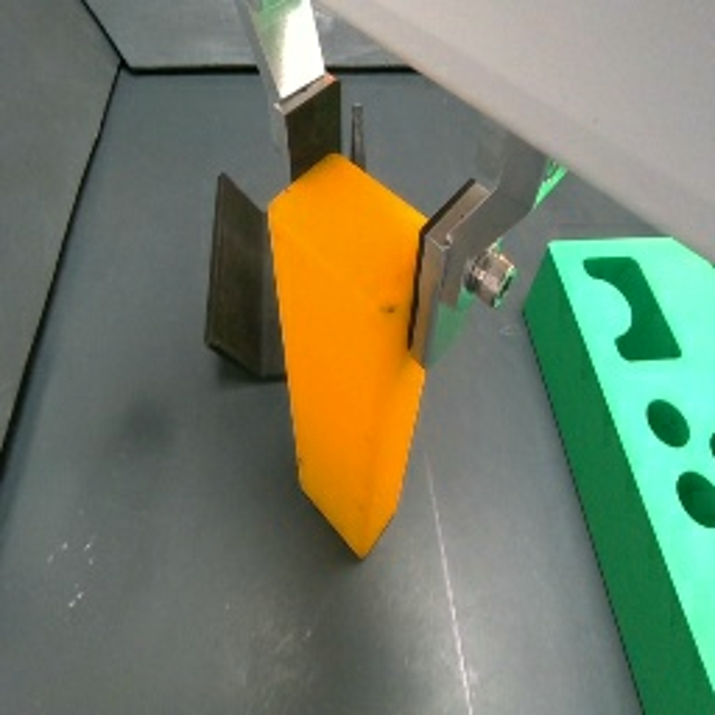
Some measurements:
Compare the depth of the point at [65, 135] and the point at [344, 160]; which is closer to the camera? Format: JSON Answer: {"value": "point at [344, 160]"}
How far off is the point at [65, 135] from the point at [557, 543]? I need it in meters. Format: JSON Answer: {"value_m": 0.43}
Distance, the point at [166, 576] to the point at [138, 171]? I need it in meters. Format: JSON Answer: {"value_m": 0.27}
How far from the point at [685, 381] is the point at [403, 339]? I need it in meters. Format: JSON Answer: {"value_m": 0.20}
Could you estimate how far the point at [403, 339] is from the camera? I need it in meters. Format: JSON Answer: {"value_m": 0.14}
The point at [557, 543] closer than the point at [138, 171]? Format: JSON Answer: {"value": true}
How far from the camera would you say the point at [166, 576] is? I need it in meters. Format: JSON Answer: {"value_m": 0.23}
